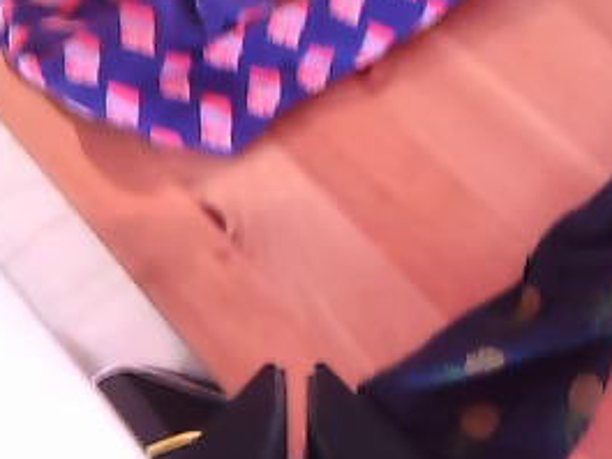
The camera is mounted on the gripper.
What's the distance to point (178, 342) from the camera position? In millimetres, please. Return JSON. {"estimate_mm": 449}
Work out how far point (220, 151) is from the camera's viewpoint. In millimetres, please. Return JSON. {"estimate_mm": 458}
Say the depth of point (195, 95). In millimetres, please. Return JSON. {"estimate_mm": 451}
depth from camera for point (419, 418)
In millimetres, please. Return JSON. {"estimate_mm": 397}
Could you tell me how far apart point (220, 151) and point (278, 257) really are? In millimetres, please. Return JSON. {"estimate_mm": 55}
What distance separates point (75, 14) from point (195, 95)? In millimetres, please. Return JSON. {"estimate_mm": 75}
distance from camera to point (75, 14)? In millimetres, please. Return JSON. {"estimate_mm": 475}
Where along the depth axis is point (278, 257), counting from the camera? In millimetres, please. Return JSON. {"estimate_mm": 444}
